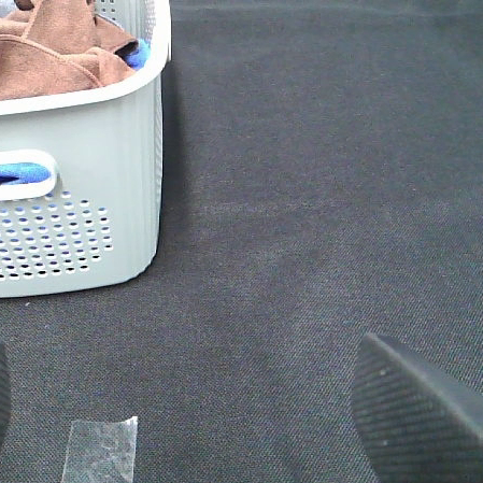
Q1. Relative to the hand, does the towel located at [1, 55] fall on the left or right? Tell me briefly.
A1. Left.

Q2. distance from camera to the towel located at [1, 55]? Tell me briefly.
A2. 0.449 m or so.

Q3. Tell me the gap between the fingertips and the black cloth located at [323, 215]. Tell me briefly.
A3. 0.387 m.

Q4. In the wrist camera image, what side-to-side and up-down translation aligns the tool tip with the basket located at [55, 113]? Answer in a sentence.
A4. Correction is 0.063 m left and 0.033 m up.

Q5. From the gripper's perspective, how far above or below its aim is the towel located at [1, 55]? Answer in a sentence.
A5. That's 0.054 m up, gripper frame.

